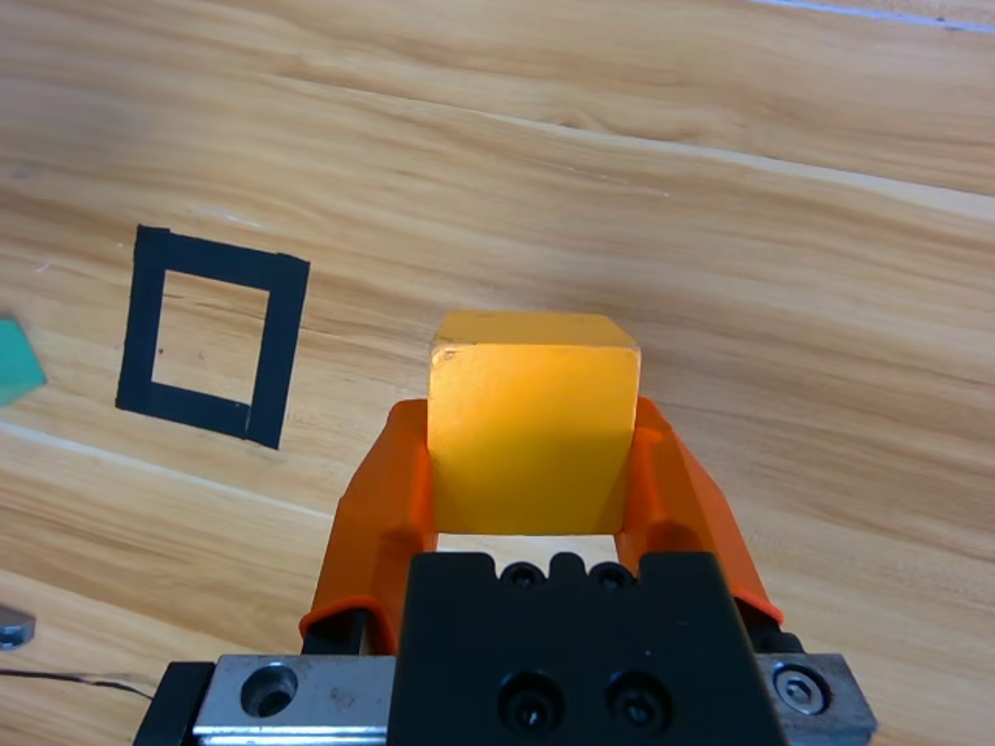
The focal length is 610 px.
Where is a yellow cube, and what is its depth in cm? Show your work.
Location: (534, 392)
Opposite edges: (427, 421), (631, 426)
Apparent size = √((631 - 427)² + (426 - 421)²) = 204 px
Actual size ≈ 4.1 cm
Distance = focal length · actual size / apparent size = 610 · 4.1 / 204 = 12.3 cm
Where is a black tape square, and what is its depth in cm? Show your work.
Location: (164, 252)
Opposite edges: (192, 425), (225, 245)
Apparent size = √((225 - 192)² + (425 - 245)²) = 183 px
Actual size ≈ 10.1 cm
Distance = focal length · actual size / apparent size = 610 · 10.1 / 183 = 33.7 cm
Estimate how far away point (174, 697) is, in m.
0.075
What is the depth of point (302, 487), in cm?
32.9
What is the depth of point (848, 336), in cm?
27.5
